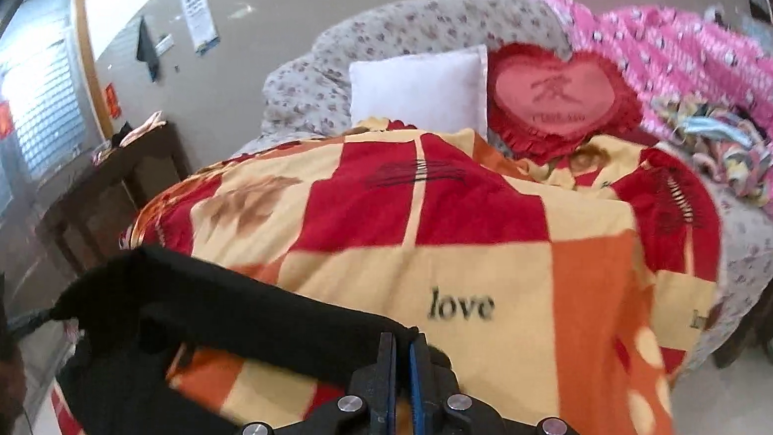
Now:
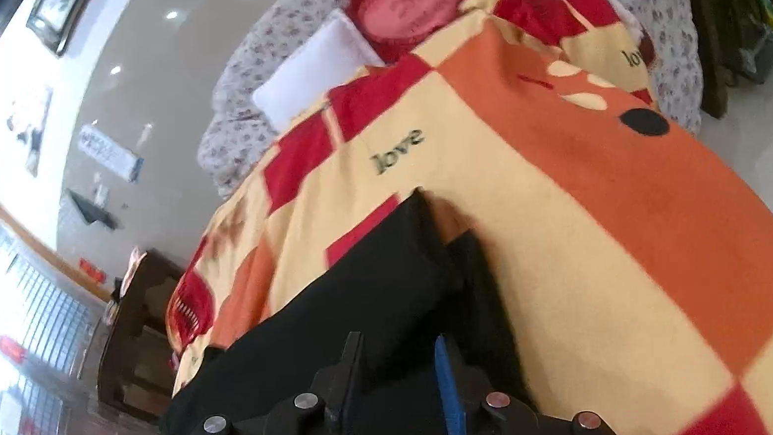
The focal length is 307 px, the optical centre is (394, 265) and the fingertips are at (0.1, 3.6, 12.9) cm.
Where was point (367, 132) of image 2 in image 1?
[443, 253]
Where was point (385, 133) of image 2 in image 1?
[460, 272]
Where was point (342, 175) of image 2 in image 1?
[390, 283]
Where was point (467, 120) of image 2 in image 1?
[542, 341]
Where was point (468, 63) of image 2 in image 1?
[583, 266]
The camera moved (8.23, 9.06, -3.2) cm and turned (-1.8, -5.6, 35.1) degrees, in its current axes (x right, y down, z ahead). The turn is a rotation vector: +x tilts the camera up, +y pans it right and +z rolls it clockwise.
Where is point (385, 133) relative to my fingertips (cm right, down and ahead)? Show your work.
Match in image 1: (460, 272)
Lens distortion: small
Corrected for the turn = (460, 272) rotated by (1.8, 5.6, -35.1) degrees = (479, 214)
Parallax in x = 479 − 385 = 94 px
Pixels from centre = 479 − 394 = 85 px
Depth = (focal length × move right − pixels from centre × move ahead) / parallax = (307 × 8.23 − 85 × (-3.2)) / 94 = (2526.61 − (-272)) / 94 = 2798.61 / 94 = 29.8 cm
Right of the camera ≈ -1.0 cm
Down from the camera ≈ -13.7 cm
Offset = (right, down, depth) − fingertips = (-1.0, -13.7, 29.8) − (0.1, 3.6, 12.9) = (-1.1, -17.3, 16.9) cm
Between the fingers? no
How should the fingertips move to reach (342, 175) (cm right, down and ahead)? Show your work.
Match in image 1: (390, 283)
Lens distortion: small
Corrected for the turn = (390, 283) rotated by (1.8, 5.6, -35.1) degrees = (426, 264)
Parallax in y = 264 − 175 = 89 px
Pixels from centre = 264 − 265 = -1 px
Depth = (focal length × move down − pixels from centre × move ahead) / parallax = (307 × 9.06 − (-1) × (-3.2)) / 89 = (2781.42 − 3.2) / 89 = 2778.22 / 89 = 31.2 cm
Right of the camera ≈ -5.5 cm
Down from the camera ≈ -9.5 cm
Offset = (right, down, depth) − fingertips = (-5.5, -9.5, 31.2) − (0.1, 3.6, 12.9) = (-5.6, -13.1, 18.3) cm
Between the fingers? no
